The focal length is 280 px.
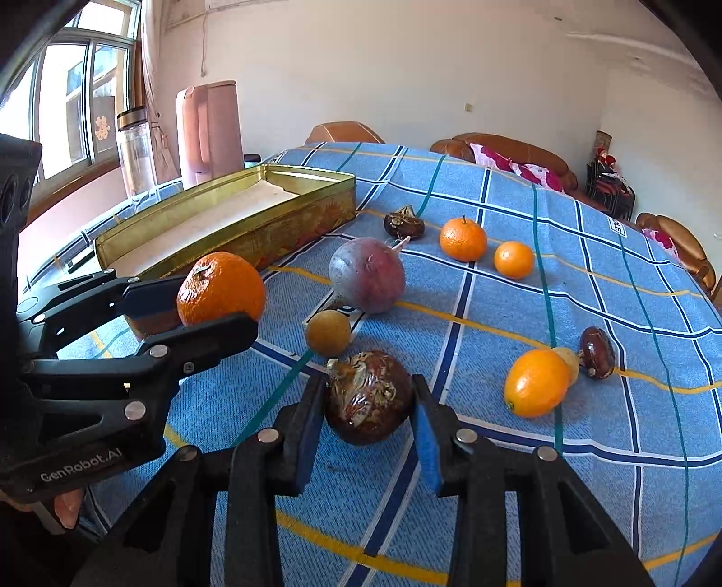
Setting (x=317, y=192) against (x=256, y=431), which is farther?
(x=317, y=192)

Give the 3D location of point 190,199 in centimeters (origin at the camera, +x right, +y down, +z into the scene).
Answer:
(-23.8, -15.2, 30.3)

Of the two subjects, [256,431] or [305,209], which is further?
[305,209]

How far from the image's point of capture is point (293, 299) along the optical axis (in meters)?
0.198

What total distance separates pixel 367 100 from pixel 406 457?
2690 mm

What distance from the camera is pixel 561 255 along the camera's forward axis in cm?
27.0

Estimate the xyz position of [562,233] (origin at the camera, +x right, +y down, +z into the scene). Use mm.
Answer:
(269, -105, 294)

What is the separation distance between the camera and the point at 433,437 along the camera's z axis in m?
0.076

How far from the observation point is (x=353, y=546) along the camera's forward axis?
8.2 centimetres

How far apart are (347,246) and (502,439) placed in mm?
145

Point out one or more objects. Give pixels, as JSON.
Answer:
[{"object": "blue checked tablecloth", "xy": [587, 474]}, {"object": "brown water chestnut", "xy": [368, 398]}, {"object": "window", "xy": [68, 100]}]

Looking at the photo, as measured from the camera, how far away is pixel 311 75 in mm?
1707

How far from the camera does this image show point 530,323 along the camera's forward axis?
18.8cm

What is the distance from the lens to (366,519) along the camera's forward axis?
91 mm

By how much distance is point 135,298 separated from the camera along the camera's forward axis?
4.16 inches

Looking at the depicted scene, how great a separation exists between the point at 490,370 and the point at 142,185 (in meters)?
0.549

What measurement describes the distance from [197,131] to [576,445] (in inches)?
22.45
